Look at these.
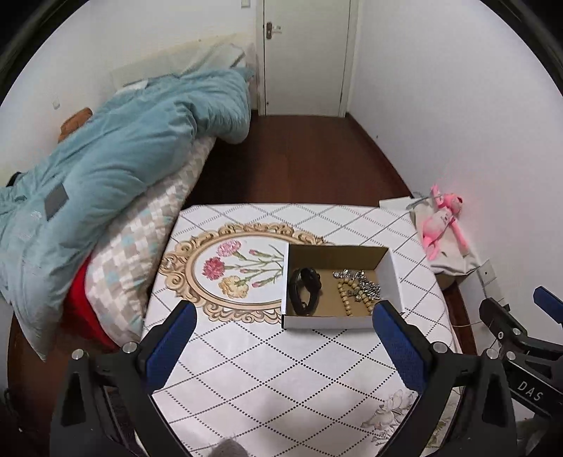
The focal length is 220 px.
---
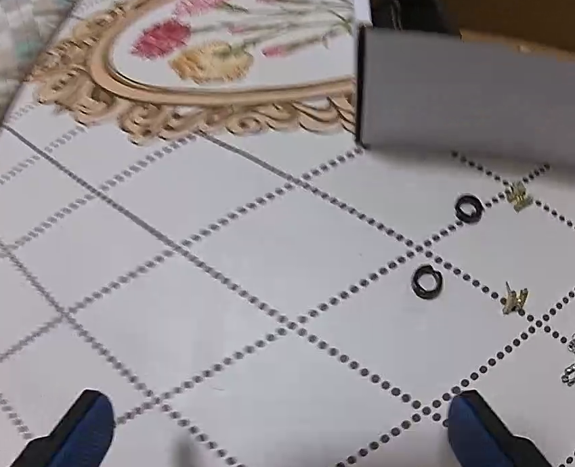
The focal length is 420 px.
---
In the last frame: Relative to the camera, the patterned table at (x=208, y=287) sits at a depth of 171 millimeters.
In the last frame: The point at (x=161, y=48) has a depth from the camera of 255 millimeters.
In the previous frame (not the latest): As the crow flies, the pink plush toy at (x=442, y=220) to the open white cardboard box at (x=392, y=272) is 640 millimeters.
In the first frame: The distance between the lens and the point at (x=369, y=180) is 1300 millimeters.
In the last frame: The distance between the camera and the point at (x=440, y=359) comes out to 148 millimeters.
